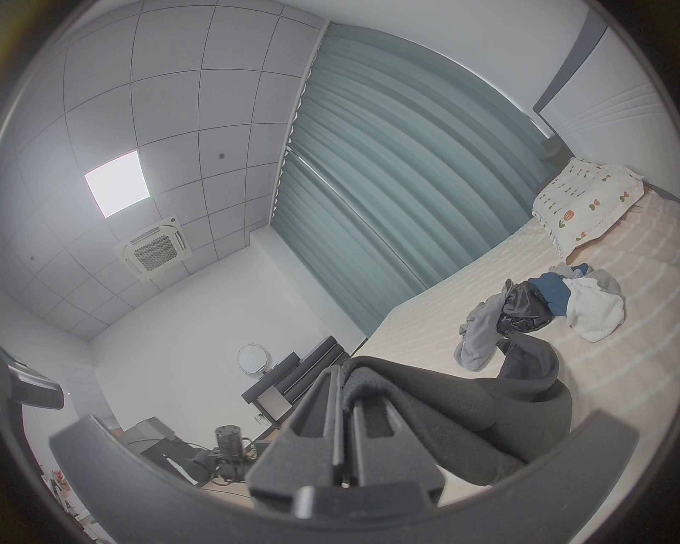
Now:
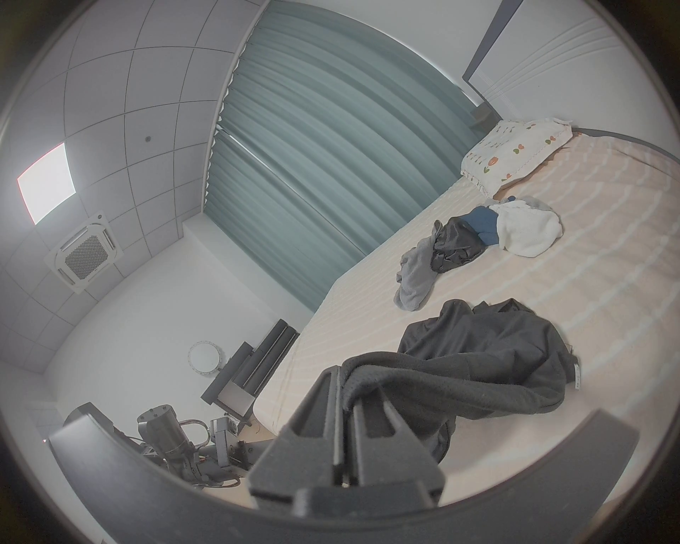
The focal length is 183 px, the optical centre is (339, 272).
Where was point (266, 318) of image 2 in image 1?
[318, 332]
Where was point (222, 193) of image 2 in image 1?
[290, 210]
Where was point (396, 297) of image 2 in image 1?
[457, 352]
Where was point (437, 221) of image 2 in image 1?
[508, 279]
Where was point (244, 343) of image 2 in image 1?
[293, 353]
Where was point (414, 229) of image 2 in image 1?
[481, 272]
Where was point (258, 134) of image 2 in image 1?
[327, 158]
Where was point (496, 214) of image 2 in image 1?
[569, 291]
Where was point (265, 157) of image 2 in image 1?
[333, 181]
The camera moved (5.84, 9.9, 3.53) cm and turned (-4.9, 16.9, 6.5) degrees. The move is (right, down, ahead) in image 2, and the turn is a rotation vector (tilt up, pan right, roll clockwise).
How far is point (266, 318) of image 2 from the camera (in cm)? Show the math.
In image 1: (318, 332)
Lens distortion: small
Without the rotation = (318, 332) rotated by (4.9, -16.9, -6.5) degrees = (268, 324)
Disparity in y = 324 - 318 = 6 px, too small to triangulate
Depth ≈ 301.5 cm
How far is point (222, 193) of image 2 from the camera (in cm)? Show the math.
In image 1: (290, 210)
Lens distortion: too large to triangulate
Depth ≈ 236.1 cm
